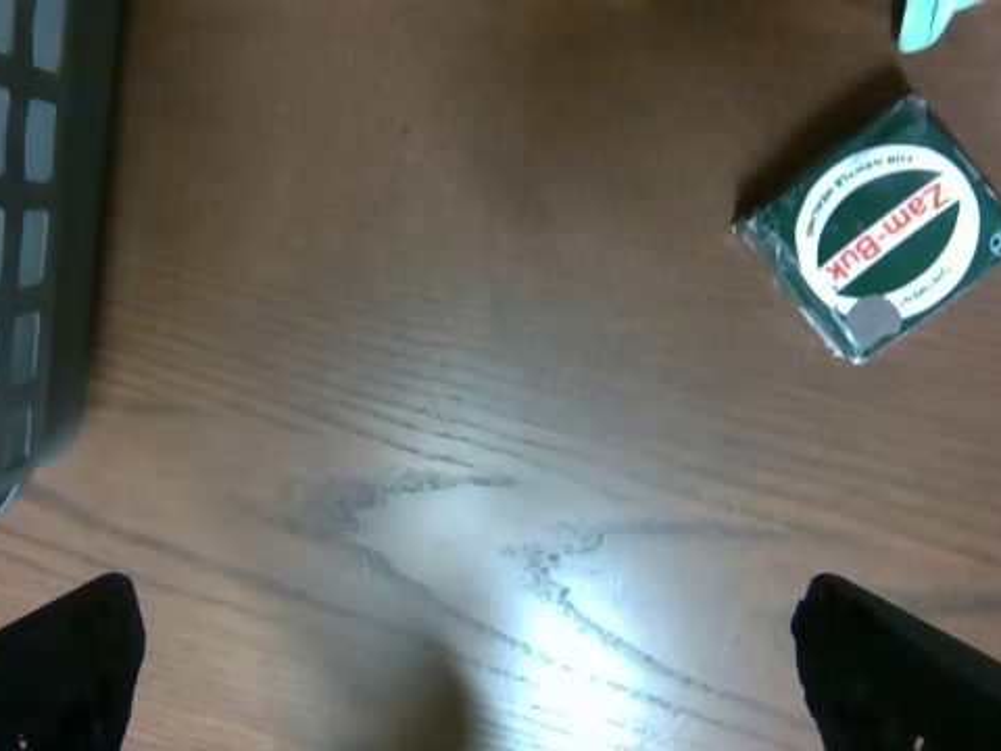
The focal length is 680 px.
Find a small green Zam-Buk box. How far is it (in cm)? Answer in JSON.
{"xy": [889, 228], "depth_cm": 21.7}
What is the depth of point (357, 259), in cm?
27.1
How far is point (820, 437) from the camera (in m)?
0.25
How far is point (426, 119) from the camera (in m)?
0.26
